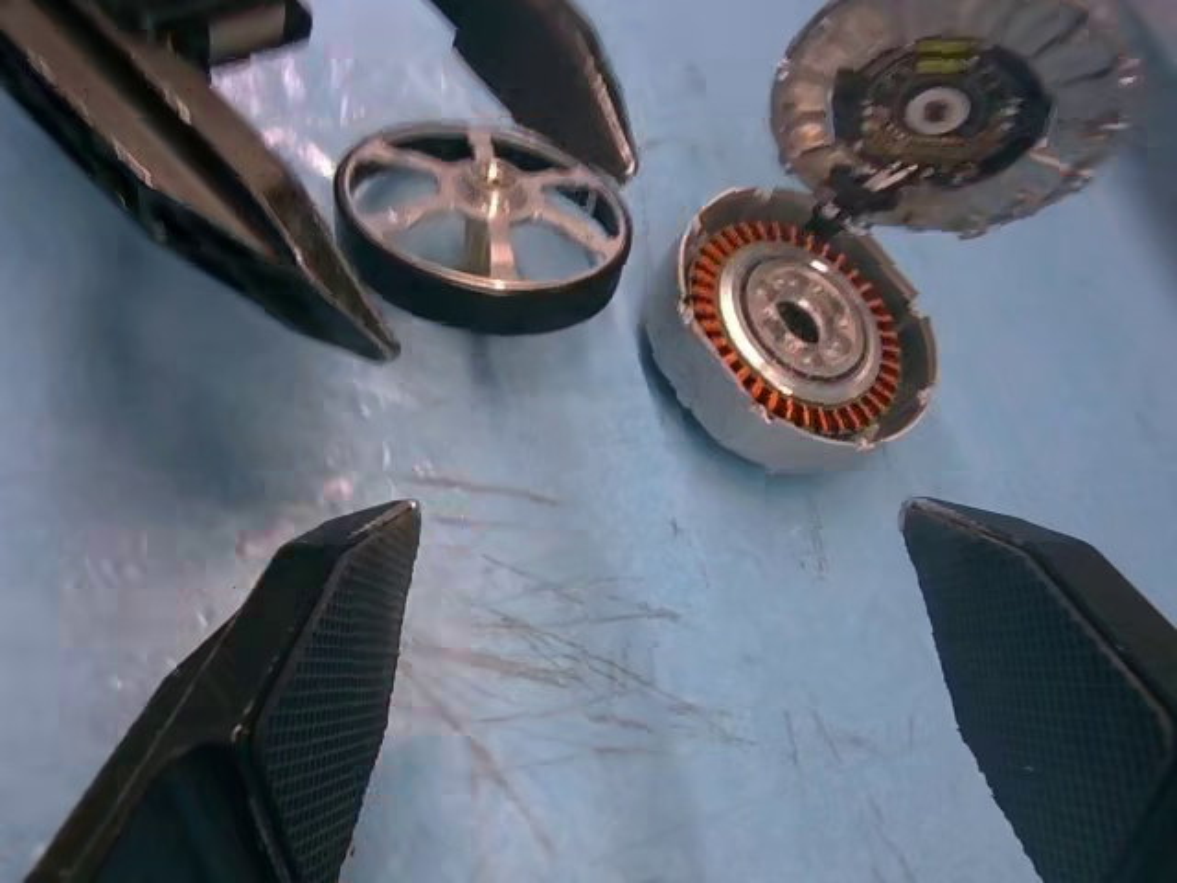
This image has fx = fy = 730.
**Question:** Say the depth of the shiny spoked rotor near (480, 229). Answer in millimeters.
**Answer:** 200mm.

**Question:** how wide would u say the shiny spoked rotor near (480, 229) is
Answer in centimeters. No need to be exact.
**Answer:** 8cm.

